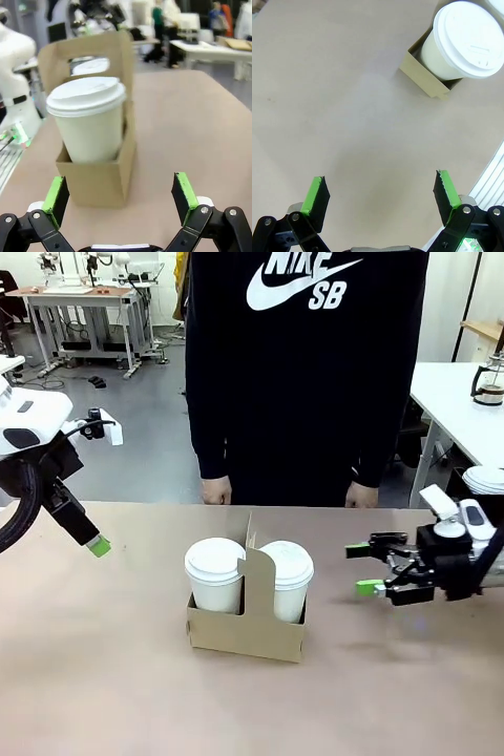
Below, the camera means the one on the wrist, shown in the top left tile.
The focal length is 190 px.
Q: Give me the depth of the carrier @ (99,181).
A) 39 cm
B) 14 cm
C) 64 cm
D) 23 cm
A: D)
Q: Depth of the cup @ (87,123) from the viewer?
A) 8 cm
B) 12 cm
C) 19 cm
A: C)
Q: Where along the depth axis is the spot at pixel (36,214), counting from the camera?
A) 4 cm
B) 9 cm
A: B)
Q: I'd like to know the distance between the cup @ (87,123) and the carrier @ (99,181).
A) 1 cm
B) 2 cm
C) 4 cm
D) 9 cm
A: D)
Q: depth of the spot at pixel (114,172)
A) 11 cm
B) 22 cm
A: B)
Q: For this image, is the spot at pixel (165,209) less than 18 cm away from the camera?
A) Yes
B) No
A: B)
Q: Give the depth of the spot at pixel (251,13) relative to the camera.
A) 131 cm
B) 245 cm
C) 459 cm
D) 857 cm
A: B)
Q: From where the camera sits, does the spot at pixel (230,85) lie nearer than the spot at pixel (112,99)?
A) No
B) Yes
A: A)
